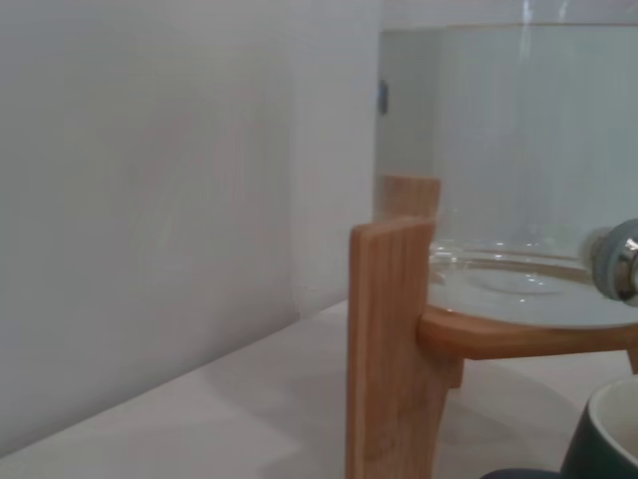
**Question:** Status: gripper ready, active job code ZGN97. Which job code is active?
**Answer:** The active job code is ZGN97.

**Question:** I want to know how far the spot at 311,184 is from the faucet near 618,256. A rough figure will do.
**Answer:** It's about 29 cm.

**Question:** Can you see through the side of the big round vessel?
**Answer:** Yes, its side is see-through.

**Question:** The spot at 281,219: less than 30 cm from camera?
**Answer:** no

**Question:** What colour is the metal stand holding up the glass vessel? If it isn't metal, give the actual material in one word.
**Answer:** Wood.

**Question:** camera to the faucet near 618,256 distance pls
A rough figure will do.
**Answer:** Approximately 22 cm.

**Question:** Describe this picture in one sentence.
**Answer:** A clear glass dispenser with a spigot sits on a wooden stand on a white surface near a pale wall, with part of a dark green cup at the lower right.

